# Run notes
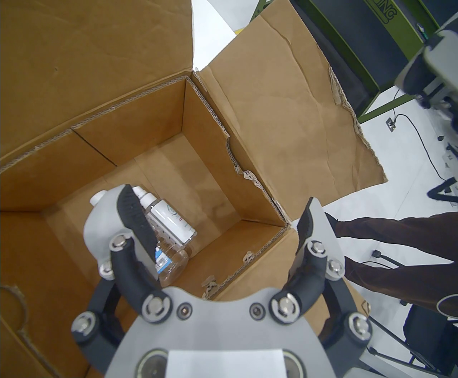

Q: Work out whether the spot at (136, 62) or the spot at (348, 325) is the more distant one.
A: The spot at (136, 62)
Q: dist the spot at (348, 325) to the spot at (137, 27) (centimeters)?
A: About 24.7 cm
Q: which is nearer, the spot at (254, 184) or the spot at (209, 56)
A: The spot at (254, 184)
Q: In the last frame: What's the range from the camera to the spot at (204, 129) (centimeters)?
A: About 26.2 cm
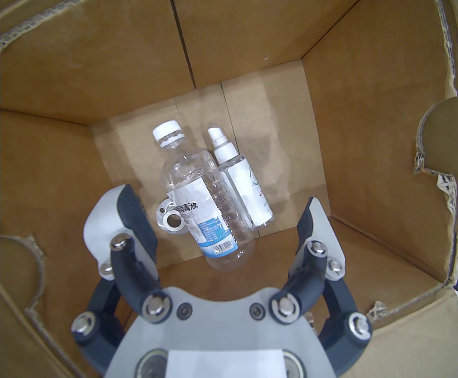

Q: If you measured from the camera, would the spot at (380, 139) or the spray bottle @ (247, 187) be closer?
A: The spot at (380, 139)
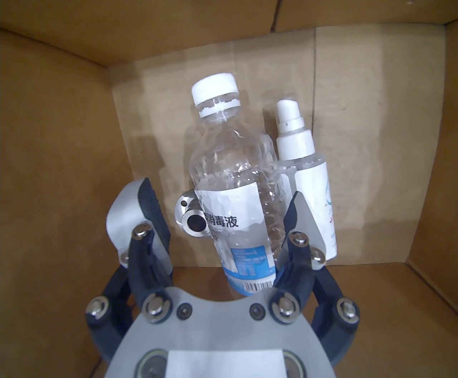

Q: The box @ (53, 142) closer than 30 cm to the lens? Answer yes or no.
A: Yes
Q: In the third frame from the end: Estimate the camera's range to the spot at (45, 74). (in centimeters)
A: About 12.4 cm
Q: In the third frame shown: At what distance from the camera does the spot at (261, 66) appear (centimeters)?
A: About 14.0 cm
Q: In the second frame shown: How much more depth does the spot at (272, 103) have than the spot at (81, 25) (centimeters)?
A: About 14.5 cm
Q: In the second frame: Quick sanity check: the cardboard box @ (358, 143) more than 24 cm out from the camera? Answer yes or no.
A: No
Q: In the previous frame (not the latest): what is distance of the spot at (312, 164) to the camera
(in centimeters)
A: About 24.4 cm
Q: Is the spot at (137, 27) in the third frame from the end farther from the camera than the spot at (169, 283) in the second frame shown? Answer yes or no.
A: No
